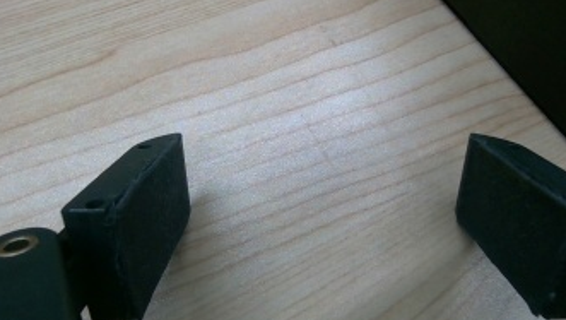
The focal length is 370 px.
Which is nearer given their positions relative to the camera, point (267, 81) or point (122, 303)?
point (122, 303)

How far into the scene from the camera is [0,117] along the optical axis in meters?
0.117

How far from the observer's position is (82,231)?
0.063 m

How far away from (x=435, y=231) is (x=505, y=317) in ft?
0.084

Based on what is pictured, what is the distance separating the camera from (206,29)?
0.429 ft

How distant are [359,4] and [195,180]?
86 mm

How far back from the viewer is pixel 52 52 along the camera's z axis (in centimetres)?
12.8

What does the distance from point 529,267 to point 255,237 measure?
0.063 metres

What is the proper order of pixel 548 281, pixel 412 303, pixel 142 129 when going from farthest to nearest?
pixel 142 129 > pixel 412 303 > pixel 548 281

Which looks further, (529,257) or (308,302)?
(308,302)

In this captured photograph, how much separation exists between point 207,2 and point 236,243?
0.089m

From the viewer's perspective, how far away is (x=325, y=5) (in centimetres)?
13.4

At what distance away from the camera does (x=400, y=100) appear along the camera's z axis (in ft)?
0.380

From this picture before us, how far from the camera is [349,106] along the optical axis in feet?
0.378

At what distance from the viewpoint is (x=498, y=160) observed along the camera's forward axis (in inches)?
3.02

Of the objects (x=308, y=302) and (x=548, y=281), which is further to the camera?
(x=308, y=302)

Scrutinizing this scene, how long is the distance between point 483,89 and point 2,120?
150 mm

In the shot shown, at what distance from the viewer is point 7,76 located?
0.124 meters

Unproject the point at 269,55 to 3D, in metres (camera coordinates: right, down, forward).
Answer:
(-0.004, -0.035, 0.125)

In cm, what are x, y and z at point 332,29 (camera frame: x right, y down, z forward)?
(1.7, -4.5, 12.9)

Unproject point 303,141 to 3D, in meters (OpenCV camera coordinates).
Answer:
(0.006, -0.006, 0.111)

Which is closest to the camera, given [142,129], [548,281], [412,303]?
[548,281]

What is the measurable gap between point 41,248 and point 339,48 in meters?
0.101
